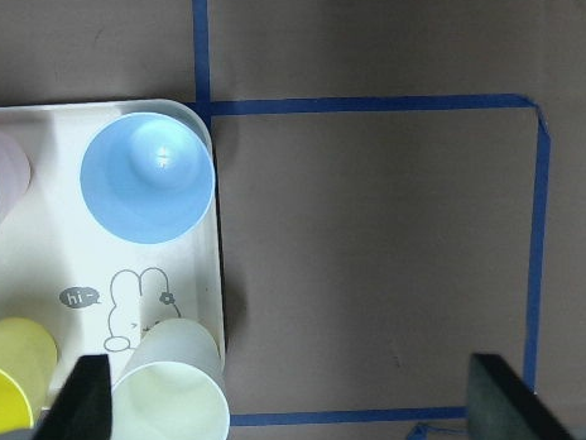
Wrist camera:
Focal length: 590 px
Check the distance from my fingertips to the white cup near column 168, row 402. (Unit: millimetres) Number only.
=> 298
